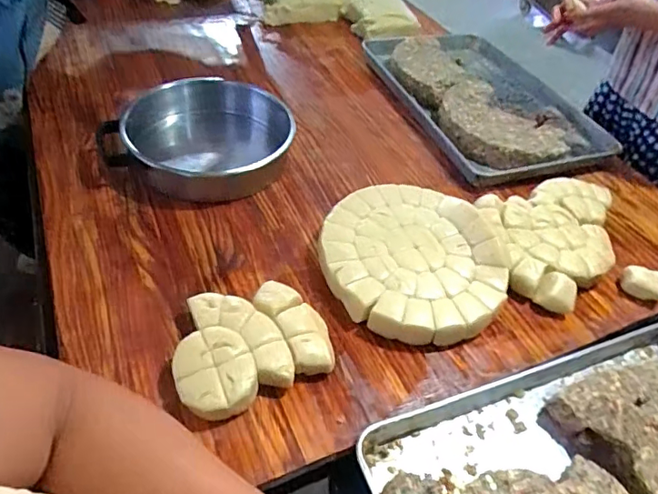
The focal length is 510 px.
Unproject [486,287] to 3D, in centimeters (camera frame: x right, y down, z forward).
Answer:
(24.6, 6.2, 80.8)

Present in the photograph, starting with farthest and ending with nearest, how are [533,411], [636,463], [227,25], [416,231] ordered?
1. [227,25]
2. [416,231]
3. [533,411]
4. [636,463]

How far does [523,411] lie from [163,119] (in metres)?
0.874

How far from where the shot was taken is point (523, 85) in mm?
1357

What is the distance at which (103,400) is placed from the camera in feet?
1.076

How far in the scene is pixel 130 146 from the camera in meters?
0.904

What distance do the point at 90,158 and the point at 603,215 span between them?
98.8 cm

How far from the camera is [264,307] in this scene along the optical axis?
30.13 inches

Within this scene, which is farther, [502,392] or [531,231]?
[531,231]

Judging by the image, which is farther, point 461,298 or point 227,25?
point 227,25

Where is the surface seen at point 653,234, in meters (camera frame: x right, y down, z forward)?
(0.644, -0.026, 1.027)

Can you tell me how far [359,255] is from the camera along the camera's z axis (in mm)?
829

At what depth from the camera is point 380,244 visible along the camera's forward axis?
85.1 centimetres

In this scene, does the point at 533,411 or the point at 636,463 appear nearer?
the point at 636,463

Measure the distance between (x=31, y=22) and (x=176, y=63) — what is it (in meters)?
0.342

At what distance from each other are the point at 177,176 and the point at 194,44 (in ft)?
2.396

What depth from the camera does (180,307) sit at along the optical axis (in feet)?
2.609

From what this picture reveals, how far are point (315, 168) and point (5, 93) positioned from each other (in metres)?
0.684

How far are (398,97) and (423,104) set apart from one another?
108mm

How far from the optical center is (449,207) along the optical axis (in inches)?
36.56

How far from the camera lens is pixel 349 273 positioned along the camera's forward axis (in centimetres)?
80.0

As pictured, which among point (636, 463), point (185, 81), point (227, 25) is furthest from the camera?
point (227, 25)

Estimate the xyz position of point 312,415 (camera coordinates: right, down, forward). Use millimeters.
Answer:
(-23, 221, 686)
